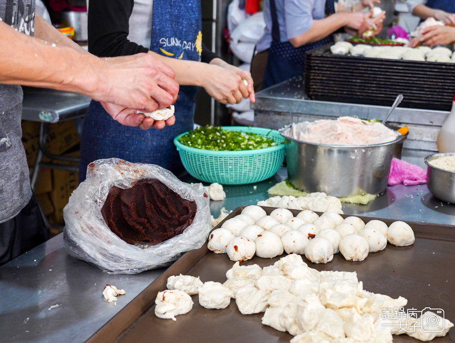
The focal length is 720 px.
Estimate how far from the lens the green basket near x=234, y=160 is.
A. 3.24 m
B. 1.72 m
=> B. 1.72 m
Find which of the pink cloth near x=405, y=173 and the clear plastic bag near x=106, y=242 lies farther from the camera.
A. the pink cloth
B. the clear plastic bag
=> A. the pink cloth
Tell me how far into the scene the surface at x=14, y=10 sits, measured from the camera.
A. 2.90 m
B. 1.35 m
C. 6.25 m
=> B. 1.35 m
